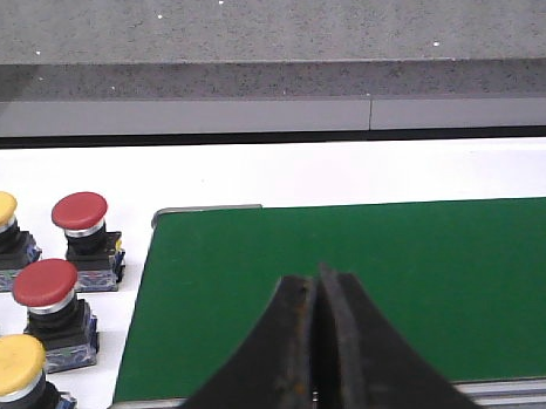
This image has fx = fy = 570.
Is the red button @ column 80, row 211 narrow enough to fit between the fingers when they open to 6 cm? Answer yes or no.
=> Yes.
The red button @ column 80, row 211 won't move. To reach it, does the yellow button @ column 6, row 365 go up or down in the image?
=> Up.
